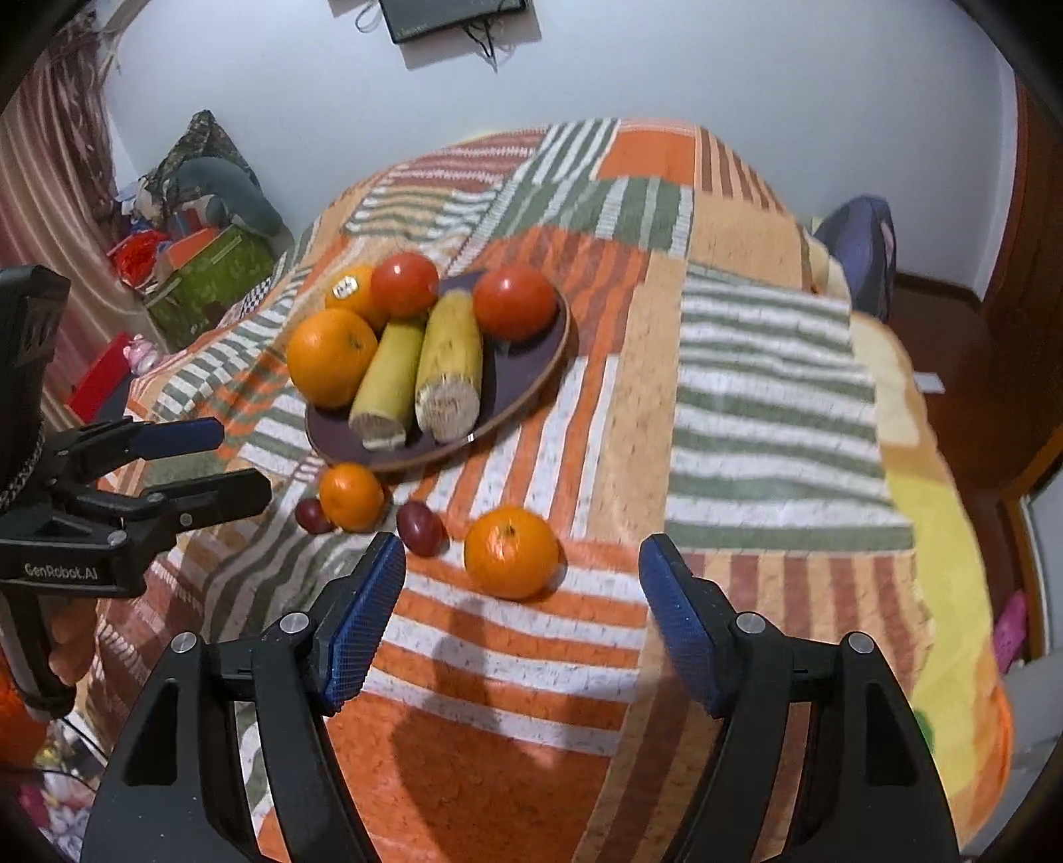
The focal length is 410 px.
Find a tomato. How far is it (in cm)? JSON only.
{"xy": [515, 301], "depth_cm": 22.4}
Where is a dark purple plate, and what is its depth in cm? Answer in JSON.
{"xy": [515, 376], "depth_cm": 22.5}
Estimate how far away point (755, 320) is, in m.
0.224
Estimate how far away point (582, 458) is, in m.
0.192
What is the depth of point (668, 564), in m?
0.095
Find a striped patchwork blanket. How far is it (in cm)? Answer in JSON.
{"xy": [717, 405], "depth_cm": 19.3}
